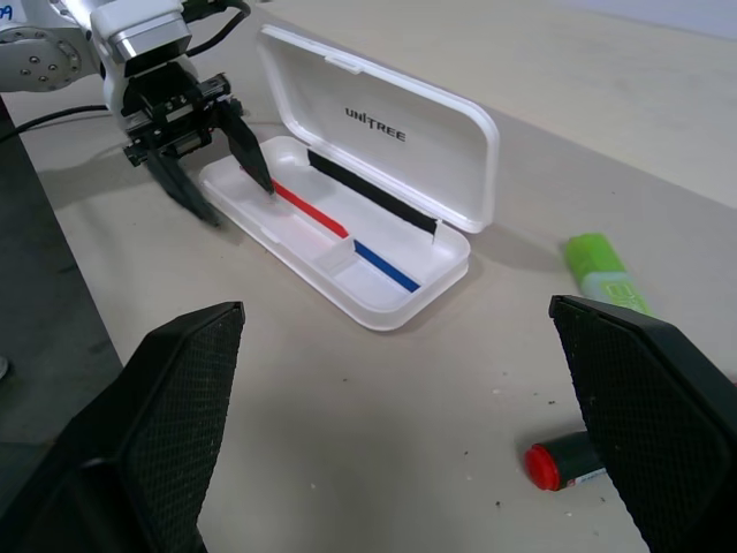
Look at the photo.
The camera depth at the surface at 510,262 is 29.7 cm.
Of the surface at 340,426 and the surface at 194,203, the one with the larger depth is the surface at 194,203.
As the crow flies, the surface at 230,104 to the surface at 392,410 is 26.1 cm.
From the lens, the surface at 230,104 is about 34.7 cm away.
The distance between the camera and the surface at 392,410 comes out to 22.3 cm.
